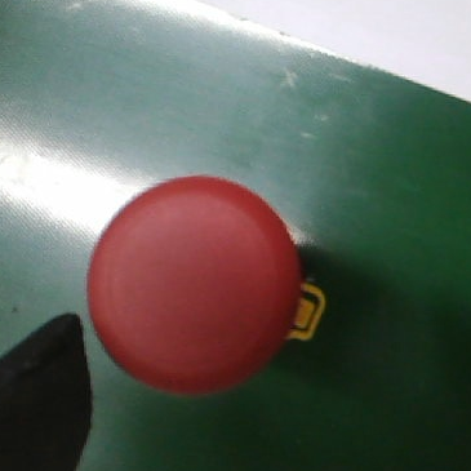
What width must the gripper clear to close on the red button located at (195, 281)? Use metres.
The span of the red button located at (195, 281) from edge to edge is 0.036 metres.
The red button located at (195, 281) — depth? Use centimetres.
Along the camera's viewing axis, the red button located at (195, 281) is 10.3 centimetres out.
